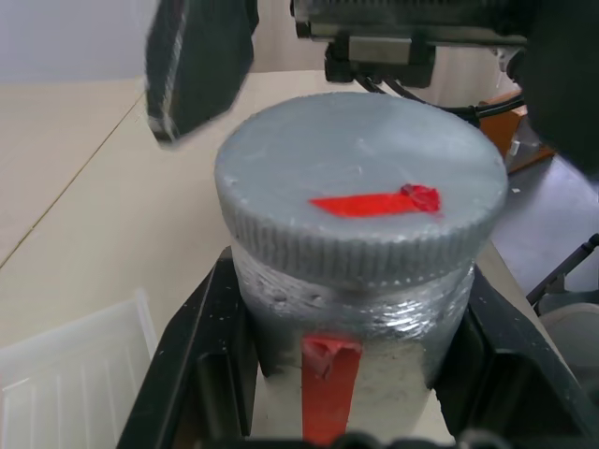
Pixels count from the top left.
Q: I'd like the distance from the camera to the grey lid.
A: 61 mm.
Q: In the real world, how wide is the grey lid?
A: 44 mm.
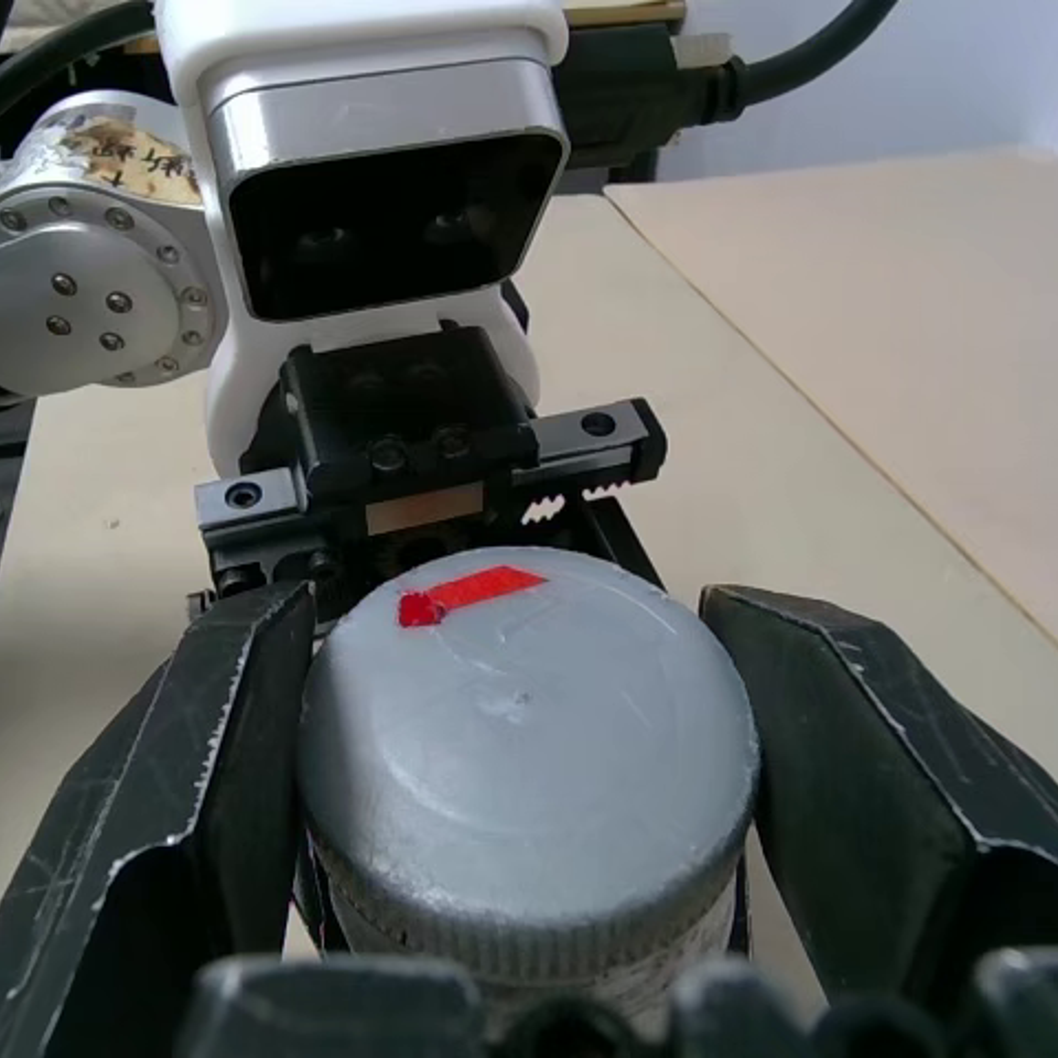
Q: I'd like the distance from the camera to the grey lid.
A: 80 mm.
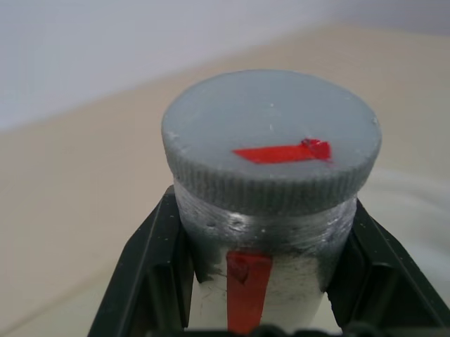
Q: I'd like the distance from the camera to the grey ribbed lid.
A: 62 mm.
